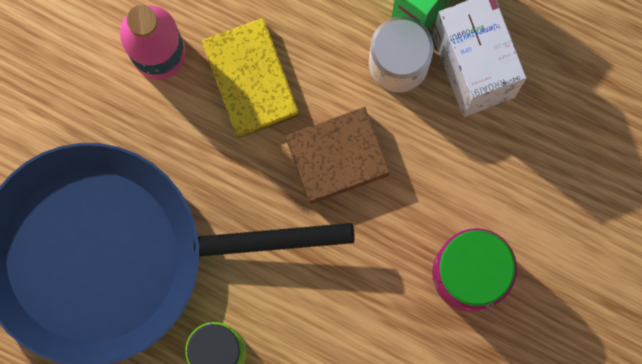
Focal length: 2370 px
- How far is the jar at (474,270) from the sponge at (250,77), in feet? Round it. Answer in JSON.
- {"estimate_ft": 1}
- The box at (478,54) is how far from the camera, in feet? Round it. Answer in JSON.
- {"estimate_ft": 8}
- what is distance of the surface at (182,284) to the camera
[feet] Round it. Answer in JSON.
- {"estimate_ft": 8}
